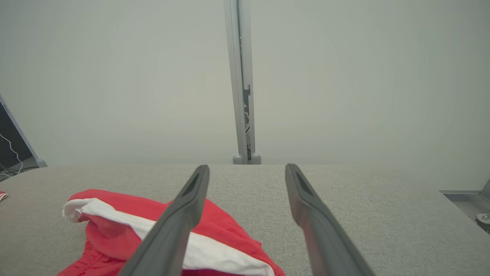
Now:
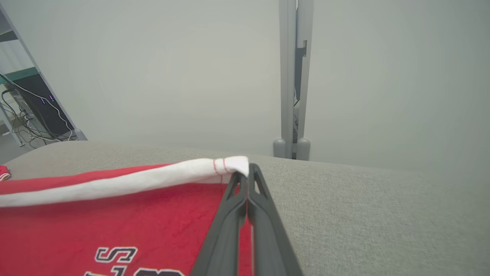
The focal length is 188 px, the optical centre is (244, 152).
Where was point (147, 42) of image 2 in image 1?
[125, 82]
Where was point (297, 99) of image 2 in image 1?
[248, 126]
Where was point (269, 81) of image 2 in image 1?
[226, 112]
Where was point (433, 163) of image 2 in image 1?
[343, 164]
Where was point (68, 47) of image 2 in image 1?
[42, 83]
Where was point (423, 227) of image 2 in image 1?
[312, 187]
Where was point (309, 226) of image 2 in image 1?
[253, 194]
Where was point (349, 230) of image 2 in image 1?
[275, 193]
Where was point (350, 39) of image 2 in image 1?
[277, 85]
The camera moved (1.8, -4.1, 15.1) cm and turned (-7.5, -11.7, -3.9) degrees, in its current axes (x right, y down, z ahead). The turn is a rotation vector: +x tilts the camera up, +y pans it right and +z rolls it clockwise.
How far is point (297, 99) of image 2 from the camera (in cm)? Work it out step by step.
Same point in image 1: (248, 126)
Lens distortion: small
Without the rotation = (248, 126) rotated by (7.5, 11.7, 3.9) degrees = (291, 101)
Parallax in x = 291 - 297 = -6 px, too small to triangulate
Depth: about 51.9 cm
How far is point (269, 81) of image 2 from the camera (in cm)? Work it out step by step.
Same point in image 1: (226, 112)
Lens distortion: small
Without the rotation = (226, 112) rotated by (7.5, 11.7, 3.9) degrees = (268, 85)
Parallax in y = 85 - 81 = 4 px, too small to triangulate
Depth: about 50.6 cm
